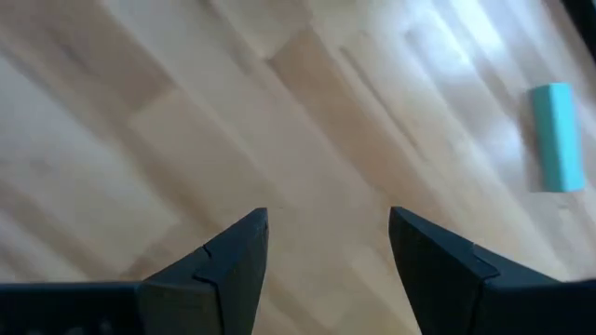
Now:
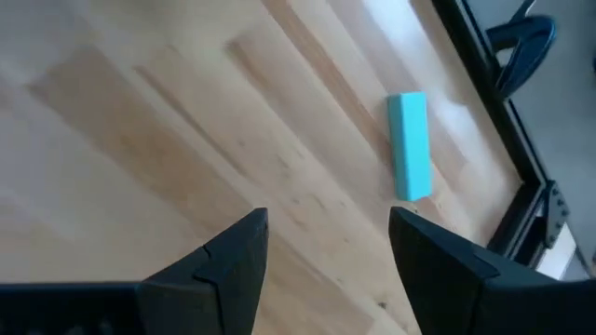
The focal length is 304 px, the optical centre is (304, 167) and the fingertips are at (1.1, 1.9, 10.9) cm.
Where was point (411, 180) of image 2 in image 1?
[567, 169]
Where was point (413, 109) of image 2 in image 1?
[563, 97]
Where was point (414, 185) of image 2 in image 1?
[570, 175]
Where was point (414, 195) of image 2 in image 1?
[571, 186]
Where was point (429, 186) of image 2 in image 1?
[584, 175]
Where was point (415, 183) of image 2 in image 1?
[571, 173]
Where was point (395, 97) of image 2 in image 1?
[541, 86]
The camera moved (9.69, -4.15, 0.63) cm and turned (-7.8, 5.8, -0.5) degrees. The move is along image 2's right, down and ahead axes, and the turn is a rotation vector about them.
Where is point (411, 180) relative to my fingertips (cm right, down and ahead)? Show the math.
Same point in image 1: (567, 169)
Lens distortion: small
Corrected for the turn = (567, 169) rotated by (7.8, -5.8, 0.5) degrees = (519, 131)
Disparity in x = 519 - 411 = 108 px
Pixels from centre = 519 - 304 = 215 px
Depth = (focal length × move right - pixels from centre × move ahead) / disparity = (304 × 9.69 - 215 × 0.63) / 108 = (2945.76 - 135.45) / 108 = 2810.31 / 108 = 26.0 cm
Right of the camera = (x - centre x) × depth / focal length = (411 - 304) × 26.0 / 304 = 9.2 cm
Down from the camera = (y - centre y) × depth / focal length = (180 - 167) × 26.0 / 304 = 1.1 cm
From the fingertips = (right, down, depth) - fingertips = (9.2, 1.1, 26.0) - (1.1, 1.9, 10.9) = (8.1, -0.8, 15.1) cm
Between the fingers? no
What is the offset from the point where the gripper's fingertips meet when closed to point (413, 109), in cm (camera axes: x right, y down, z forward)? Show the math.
Same point in image 1: (563, 97)
Lens distortion: small
Corrected for the turn = (563, 97) rotated by (7.8, -5.8, 0.5) degrees = (523, 61)
Disparity in x = 523 - 413 = 110 px
Pixels from centre = 523 - 304 = 219 px
Depth = (focal length × move right - pixels from centre × move ahead) / disparity = (304 × 9.69 - 219 × 0.63) / 110 = (2945.76 - 137.97) / 110 = 2807.79 / 110 = 25.5 cm
Right of the camera = (x - centre x) × depth / focal length = (413 - 304) × 25.5 / 304 = 9.1 cm
Down from the camera = (y - centre y) × depth / focal length = (109 - 167) × 25.5 / 304 = -4.9 cm
From the fingertips = (right, down, depth) - fingertips = (9.1, -4.9, 25.5) - (1.1, 1.9, 10.9) = (8.0, -6.8, 14.6) cm
Between the fingers? no
